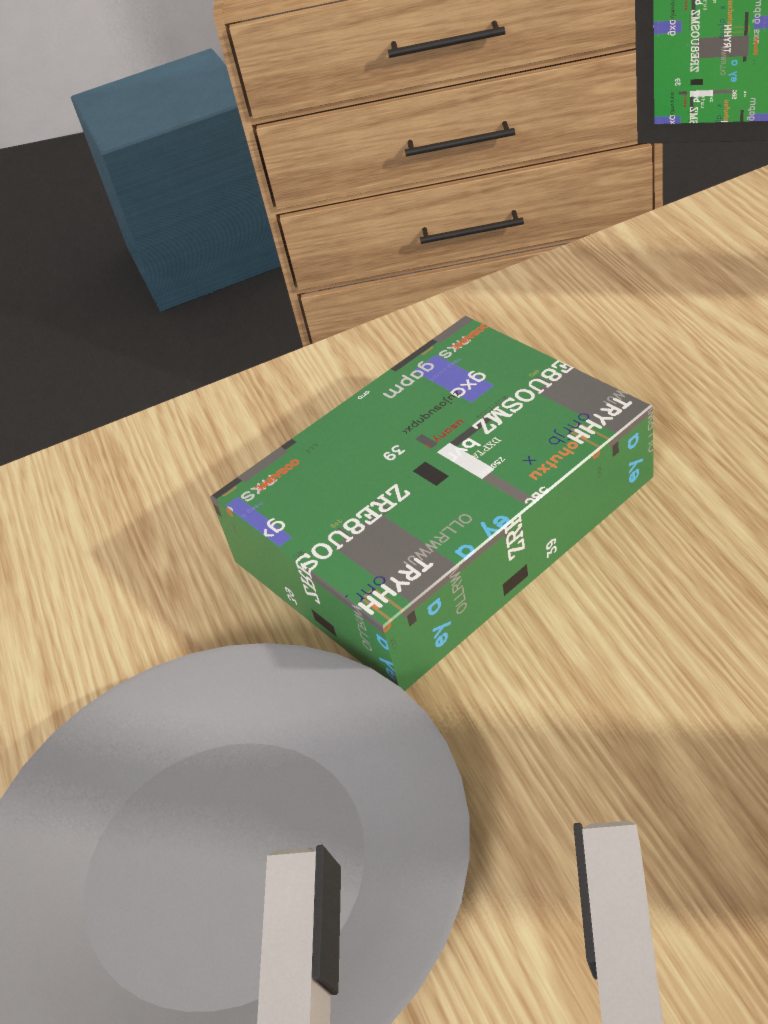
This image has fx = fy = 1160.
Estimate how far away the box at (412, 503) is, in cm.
58.8
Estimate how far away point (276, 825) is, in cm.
48.3
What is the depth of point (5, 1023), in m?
0.428
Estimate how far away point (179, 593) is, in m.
0.593
